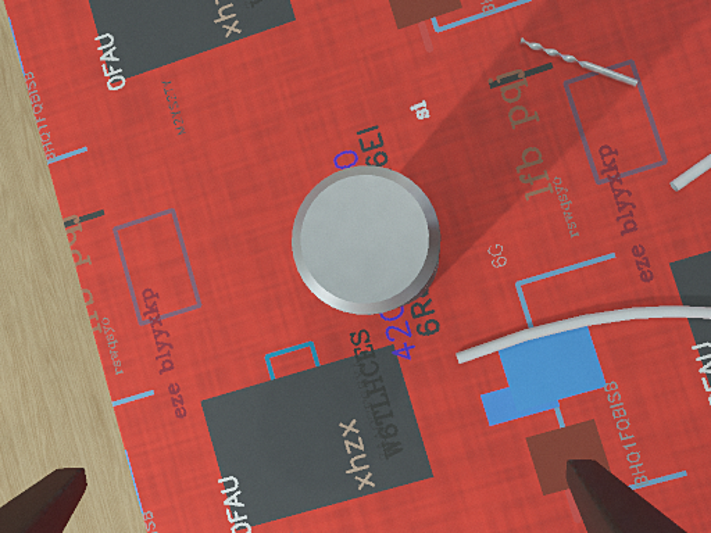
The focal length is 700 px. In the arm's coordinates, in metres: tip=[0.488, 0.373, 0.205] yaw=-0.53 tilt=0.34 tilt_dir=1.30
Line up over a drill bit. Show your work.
Drill bit: at (583, 64)
Going straight down, the gripper lands at: (394, 359)
Error right in the picture ~ 0.103 m
Error up in the picture ~ 0.154 m
Picture right, in the arm's axes = (cos(yaw), sin(yaw)) = (cos(-0.53), sin(-0.53)) = (0.863, -0.506)
Picture up, in the arm's axes = (-sin(yaw), cos(yaw)) = (0.506, 0.863)
Move = error right * picture right + error up * picture up = 0.103 * (0.863, -0.506) + 0.154 * (0.506, 0.863) = (0.167, 0.081) m
Target = tip + move = (0.488, 0.373) + (0.167, 0.081) = (0.655, 0.454) m
Length of the move = sqrt(0.167**2 + 0.081**2) = 0.186 m
Lined up before the move (within 0.02 m)? 0.186 >= 0.02, so no
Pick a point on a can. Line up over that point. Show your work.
Can: at (367, 240)
Going straight down, the gripper lands at: (394, 359)
Error right in the picture ~ 0.000 m
Error up in the picture ~ 0.054 m
Picture right, in the arm's axes = (cos(yaw), sin(yaw)) = (cos(-0.53), sin(-0.53)) = (0.863, -0.506)
Picture up, in the arm's axes = (-sin(yaw), cos(yaw)) = (0.506, 0.863)
Move = error right * picture right + error up * picture up = 0.000 * (0.863, -0.506) + 0.054 * (0.506, 0.863) = (0.027, 0.047) m
Target = tip + move = (0.488, 0.373) + (0.027, 0.047) = (0.515, 0.420) m
Length of the move = sqrt(0.027**2 + 0.047**2) = 0.054 m
Lined up before the move (within 0.02 m)? 0.054 >= 0.02, so no
